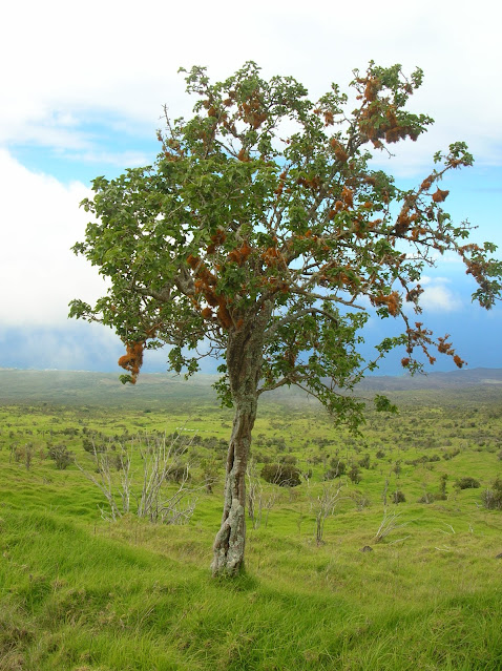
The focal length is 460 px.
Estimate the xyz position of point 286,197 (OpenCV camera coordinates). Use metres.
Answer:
(0.77, -3.00, 10.02)

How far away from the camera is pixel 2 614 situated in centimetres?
798

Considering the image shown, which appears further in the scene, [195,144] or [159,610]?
[195,144]

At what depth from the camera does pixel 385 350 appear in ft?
39.4

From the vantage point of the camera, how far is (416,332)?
445 inches

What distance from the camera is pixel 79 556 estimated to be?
34.7ft

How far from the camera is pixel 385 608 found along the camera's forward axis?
958cm

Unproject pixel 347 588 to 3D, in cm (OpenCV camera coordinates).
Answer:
(260, 684, 1242)

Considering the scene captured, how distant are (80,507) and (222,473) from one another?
1990 centimetres

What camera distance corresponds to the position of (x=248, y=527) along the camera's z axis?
29.2 metres

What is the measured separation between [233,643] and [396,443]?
233 feet

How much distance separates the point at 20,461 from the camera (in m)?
44.8

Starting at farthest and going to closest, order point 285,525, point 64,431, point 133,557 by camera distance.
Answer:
point 64,431 → point 285,525 → point 133,557

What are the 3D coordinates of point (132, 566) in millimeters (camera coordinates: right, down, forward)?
(-2761, 5398, 10742)

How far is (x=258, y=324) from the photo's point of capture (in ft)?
36.8

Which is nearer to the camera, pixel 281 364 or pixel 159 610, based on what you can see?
pixel 159 610

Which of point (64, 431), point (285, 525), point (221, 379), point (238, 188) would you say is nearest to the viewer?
point (238, 188)

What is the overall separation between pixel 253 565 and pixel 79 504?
812 inches

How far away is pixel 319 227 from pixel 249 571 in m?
8.82

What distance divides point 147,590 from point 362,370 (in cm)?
757

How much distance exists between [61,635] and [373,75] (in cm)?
1488

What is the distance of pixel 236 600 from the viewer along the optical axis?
9156 millimetres

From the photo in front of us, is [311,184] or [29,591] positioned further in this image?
[311,184]
